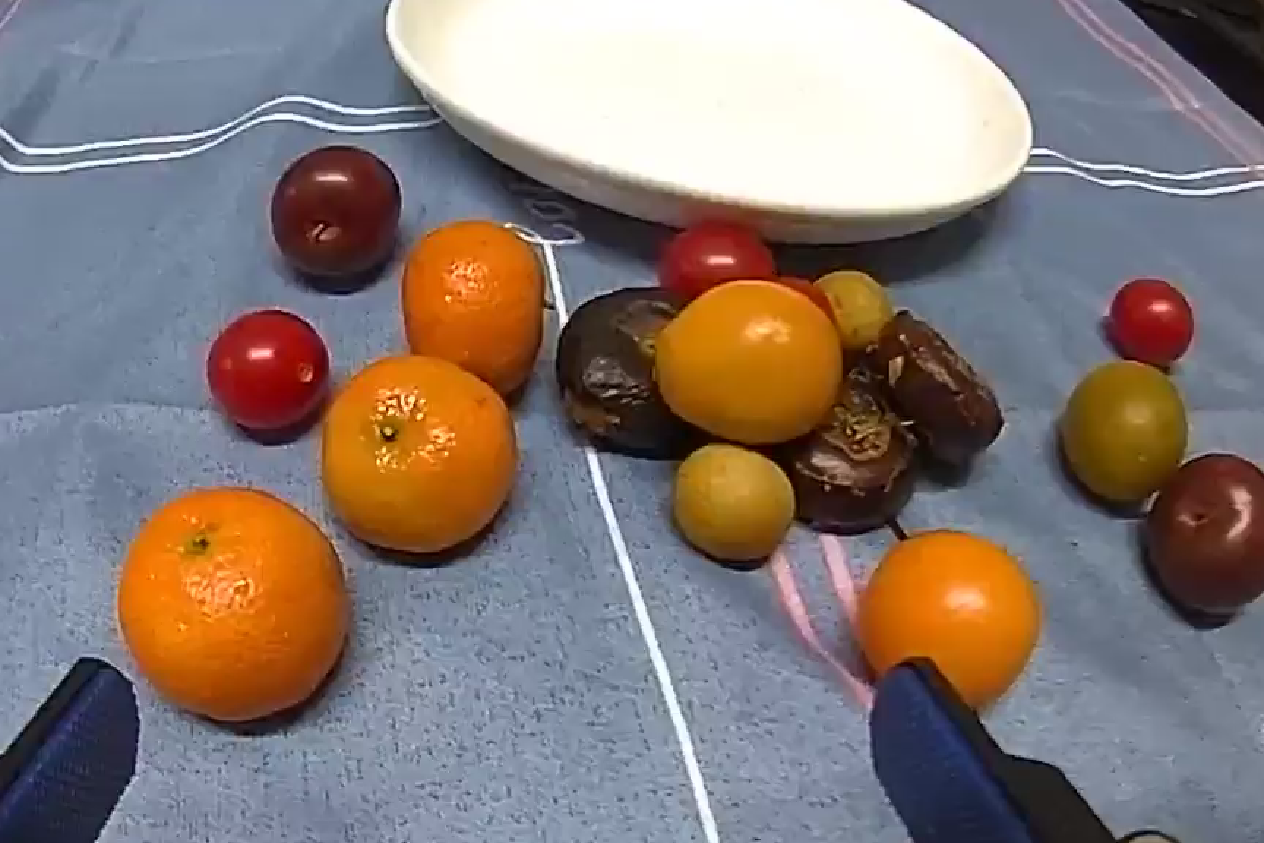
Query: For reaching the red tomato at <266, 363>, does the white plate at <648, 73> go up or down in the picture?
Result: Down
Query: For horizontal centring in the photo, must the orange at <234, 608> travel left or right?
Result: Right
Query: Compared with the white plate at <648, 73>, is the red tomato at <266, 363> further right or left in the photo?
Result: Left
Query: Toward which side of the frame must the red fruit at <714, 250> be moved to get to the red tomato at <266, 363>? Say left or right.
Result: Left
